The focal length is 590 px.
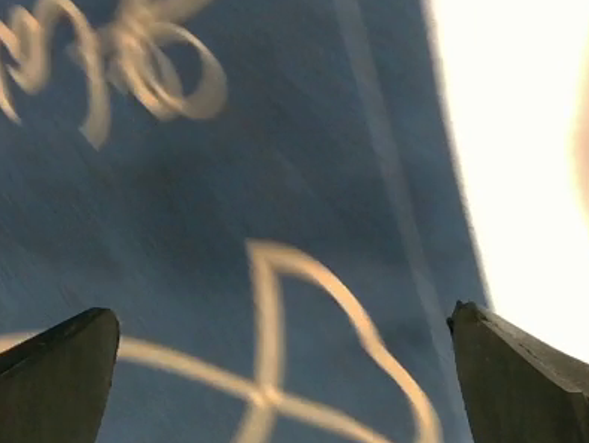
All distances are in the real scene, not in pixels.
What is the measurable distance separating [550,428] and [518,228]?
8.9 cm

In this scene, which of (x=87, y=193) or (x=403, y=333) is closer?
(x=87, y=193)

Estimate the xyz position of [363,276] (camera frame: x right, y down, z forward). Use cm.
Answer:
(2.0, 1.6, 17.4)

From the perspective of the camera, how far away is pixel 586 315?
181mm

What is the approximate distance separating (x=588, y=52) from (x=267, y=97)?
8.2 centimetres

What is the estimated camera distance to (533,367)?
0.10 metres

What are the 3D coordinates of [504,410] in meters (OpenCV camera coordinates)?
(0.040, 0.036, 0.109)

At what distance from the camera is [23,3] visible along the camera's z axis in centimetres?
14.2

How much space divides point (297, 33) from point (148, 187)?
0.06 m

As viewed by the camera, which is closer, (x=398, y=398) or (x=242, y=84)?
(x=242, y=84)

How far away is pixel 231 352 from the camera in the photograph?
18.6 cm

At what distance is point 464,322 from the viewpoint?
0.14 m

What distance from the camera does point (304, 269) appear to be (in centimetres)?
17.3

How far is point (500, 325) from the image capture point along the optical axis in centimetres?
12.1

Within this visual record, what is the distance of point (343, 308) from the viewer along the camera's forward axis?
17.9cm

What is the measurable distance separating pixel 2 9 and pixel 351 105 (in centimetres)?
8.7

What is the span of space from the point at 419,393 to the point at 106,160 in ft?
0.40

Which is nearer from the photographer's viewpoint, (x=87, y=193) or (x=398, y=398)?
(x=87, y=193)

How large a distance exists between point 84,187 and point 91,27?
42 mm

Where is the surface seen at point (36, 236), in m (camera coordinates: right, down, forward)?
(-0.073, 0.004, 0.168)

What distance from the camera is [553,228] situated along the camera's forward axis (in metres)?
0.17
